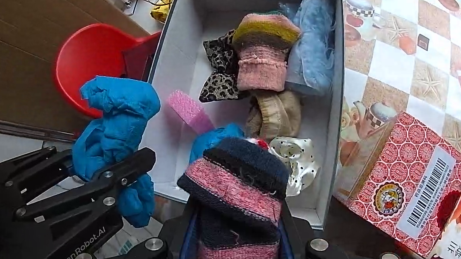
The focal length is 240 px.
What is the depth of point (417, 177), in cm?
12.0
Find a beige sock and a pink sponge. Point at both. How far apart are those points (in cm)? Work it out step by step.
Beige sock: pixel (274, 113), depth: about 26.0 cm
Pink sponge: pixel (187, 109), depth: about 26.0 cm
Gap in the image plane: about 9.6 cm
Depth gap = 26.0 - 26.0 = 0.0 cm
Distance = sqrt(gap in the image plane^2 + depth gap^2) = sqrt(9.6^2 + 0.0^2) = 9.6 cm
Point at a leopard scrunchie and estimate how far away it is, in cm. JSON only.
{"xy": [220, 74], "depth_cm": 28.0}
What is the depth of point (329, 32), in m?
0.249
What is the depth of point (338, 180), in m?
0.236
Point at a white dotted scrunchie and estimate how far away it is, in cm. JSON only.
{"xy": [297, 163], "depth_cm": 23.5}
